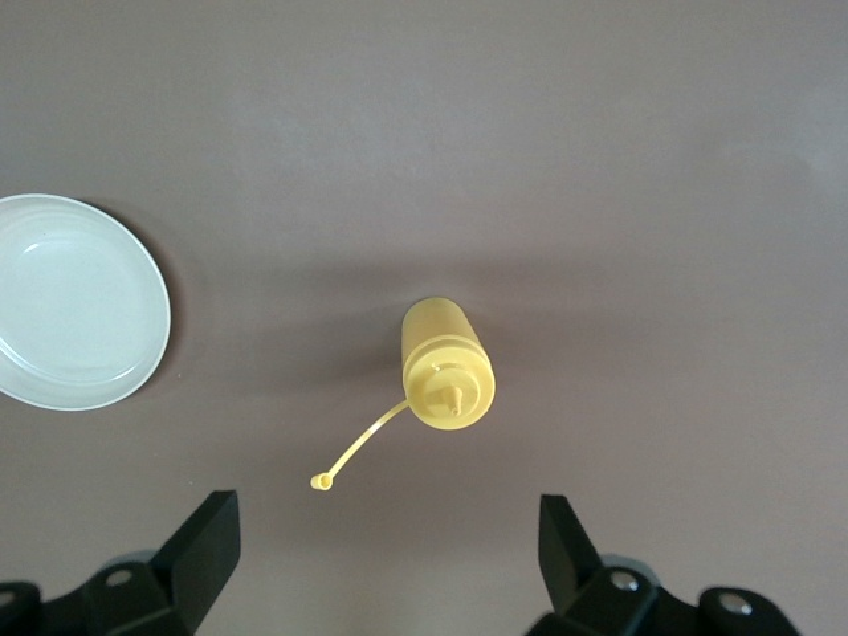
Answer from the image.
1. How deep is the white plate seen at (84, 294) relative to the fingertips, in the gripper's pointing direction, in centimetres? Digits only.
32.2
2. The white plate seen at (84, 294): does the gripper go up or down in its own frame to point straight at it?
up
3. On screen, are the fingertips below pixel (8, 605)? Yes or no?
No.
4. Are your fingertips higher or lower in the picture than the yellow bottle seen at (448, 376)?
Lower.
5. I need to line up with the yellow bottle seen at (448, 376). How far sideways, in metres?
right by 0.026
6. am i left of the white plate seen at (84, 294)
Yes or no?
No.
